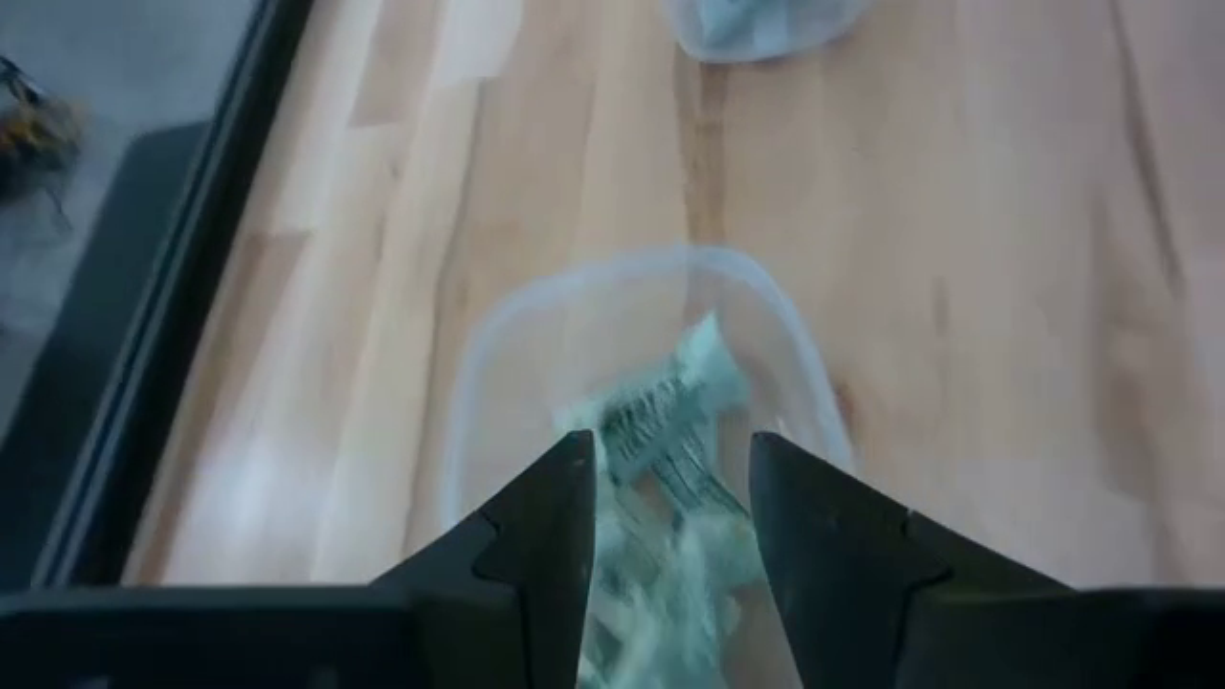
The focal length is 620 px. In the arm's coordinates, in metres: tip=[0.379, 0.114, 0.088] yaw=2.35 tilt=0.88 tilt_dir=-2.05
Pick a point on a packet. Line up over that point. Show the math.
Packet: pixel (659, 406)
Where the gripper would land: (743, 526)
Offset right in the image ≈ -0.019 m
Offset up in the image ≈ 0.032 m
Image right, in the arm's axes = (cos(yaw), sin(yaw)) = (cos(2.35), sin(2.35)) = (-0.703, 0.711)
Image up, in the arm's axes = (-sin(yaw), cos(yaw)) = (-0.711, -0.703)
Move = offset right × image right + offset up × image up = -0.019 × (-0.703, 0.711) + 0.032 × (-0.711, -0.703) = (-0.009, -0.036) m
New position = tip + move = (0.379, 0.114) + (-0.009, -0.036) = (0.370, 0.078) m
Distance to move = √((-0.009)² + (-0.036)²) = 0.037 m
Lined up to begin with (within 0.02 m)? 0.037 ≥ 0.02, so no
